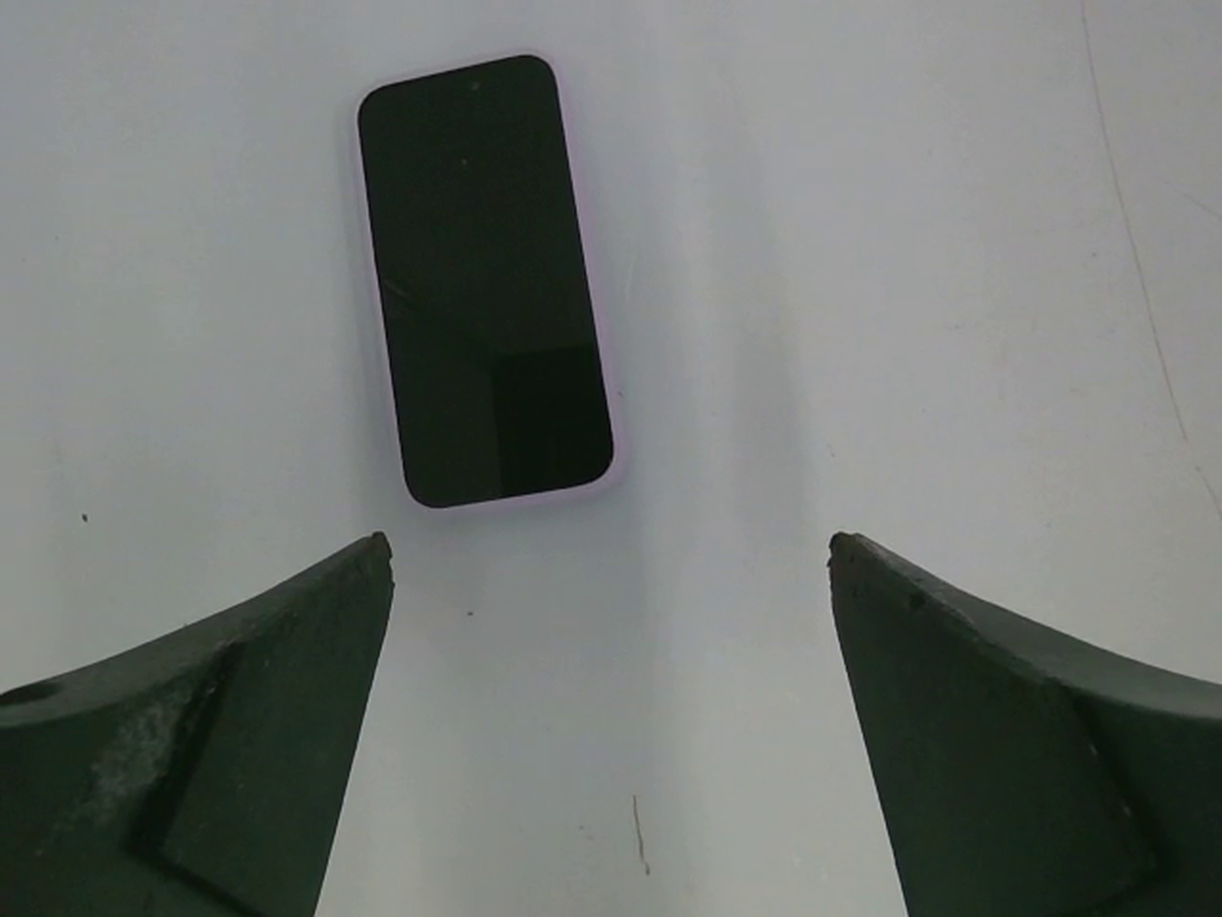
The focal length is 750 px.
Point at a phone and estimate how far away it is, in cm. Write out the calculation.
Location: (499, 373)
Edges: (444, 72), (520, 501)
Apparent size = √((520 - 444)² + (501 - 72)²) = 436 px
Physical size ≈ 14.7 cm
Distance from the camera = focal length × physical size / apparent size = 750 × 14.7 / 436 = 25.3 cm
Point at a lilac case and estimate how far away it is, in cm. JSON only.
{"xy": [613, 472], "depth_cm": 24.4}
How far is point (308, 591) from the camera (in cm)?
11.2
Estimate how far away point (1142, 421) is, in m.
0.23
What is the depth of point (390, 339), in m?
0.25
